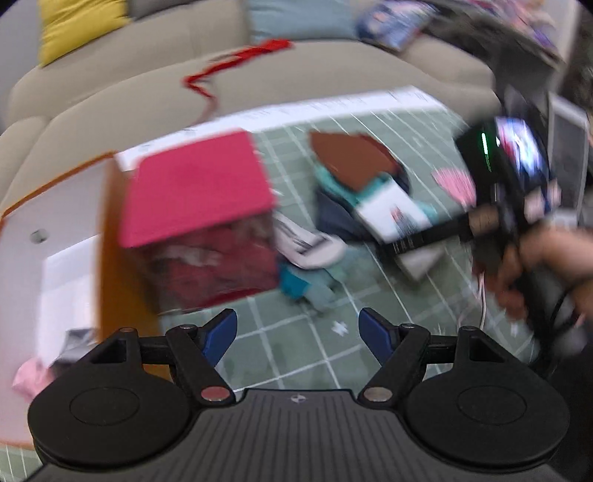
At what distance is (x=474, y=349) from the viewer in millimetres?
80

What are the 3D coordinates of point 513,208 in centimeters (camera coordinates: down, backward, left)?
(-2.5, -13.4, -13.5)

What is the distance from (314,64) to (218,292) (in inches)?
28.50

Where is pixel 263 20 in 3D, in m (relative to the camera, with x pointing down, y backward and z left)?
(-0.857, -0.782, 0.129)

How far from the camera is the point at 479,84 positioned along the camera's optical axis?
0.74 m

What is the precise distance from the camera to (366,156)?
339mm

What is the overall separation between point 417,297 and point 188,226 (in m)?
0.23

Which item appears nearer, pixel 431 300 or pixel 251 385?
pixel 251 385

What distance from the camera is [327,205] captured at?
315mm

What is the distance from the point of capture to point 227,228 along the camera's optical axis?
204mm

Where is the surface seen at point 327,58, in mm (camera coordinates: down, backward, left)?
(-595, -722, -93)

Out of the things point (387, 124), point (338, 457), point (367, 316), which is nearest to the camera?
point (338, 457)

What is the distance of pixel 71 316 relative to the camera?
9.98 inches

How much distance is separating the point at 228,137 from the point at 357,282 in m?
0.20

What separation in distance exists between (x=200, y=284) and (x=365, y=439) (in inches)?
8.73

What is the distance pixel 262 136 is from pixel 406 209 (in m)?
0.29

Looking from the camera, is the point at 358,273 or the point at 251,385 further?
the point at 358,273

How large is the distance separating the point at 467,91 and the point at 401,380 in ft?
3.40

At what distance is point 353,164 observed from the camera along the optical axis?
13.04 inches

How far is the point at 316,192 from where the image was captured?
1.100 ft

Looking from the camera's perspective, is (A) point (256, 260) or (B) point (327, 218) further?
(B) point (327, 218)

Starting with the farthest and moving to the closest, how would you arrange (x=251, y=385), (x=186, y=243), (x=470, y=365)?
(x=251, y=385)
(x=186, y=243)
(x=470, y=365)

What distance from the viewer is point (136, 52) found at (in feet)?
2.51
